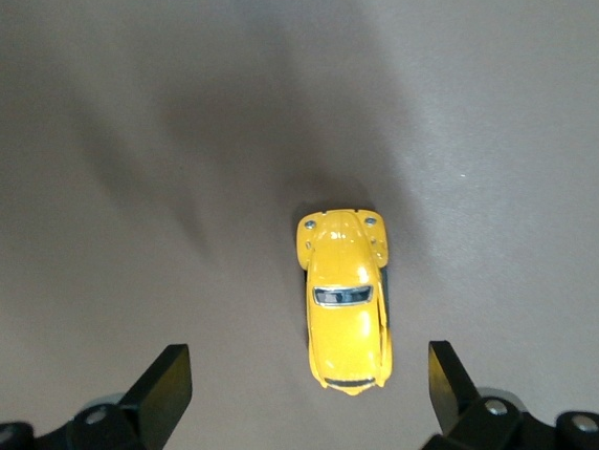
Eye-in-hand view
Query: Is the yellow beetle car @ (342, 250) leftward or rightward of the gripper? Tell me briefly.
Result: From what I can see, right.
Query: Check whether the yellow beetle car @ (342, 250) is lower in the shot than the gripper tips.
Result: No.
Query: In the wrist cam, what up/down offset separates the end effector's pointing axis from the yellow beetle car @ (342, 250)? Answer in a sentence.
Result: Shift 3.3 centimetres up to line up.
